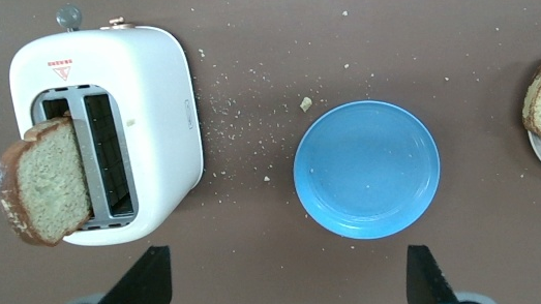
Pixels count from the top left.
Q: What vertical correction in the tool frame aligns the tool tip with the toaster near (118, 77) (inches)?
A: up: 2.7 in
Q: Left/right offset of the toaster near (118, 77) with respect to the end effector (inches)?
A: left: 7.0 in
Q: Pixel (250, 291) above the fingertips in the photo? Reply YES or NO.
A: NO
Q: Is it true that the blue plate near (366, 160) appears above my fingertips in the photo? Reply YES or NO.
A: YES
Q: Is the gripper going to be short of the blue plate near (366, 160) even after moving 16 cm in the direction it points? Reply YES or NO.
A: YES
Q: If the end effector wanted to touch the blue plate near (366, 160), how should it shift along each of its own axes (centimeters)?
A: right: 8.0 cm, down: 5.3 cm, forward: 39.1 cm
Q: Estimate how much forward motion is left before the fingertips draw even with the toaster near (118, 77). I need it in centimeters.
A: approximately 22.3 cm
